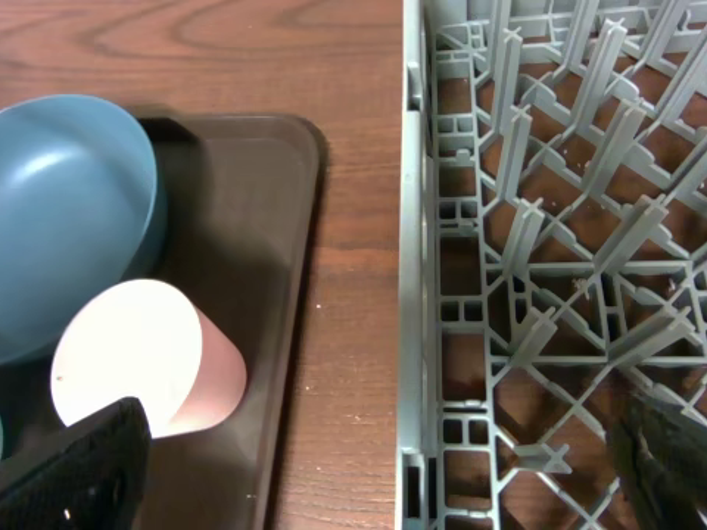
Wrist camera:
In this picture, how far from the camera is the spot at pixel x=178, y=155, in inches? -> 15.1 inches
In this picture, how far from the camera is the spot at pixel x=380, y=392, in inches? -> 11.3 inches
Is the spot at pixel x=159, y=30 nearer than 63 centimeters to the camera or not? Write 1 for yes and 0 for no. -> 1
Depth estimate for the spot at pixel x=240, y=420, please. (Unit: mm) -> 293 millimeters
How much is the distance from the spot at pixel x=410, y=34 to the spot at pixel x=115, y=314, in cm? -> 20.9 centimeters
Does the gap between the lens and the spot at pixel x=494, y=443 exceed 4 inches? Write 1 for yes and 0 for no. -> 1
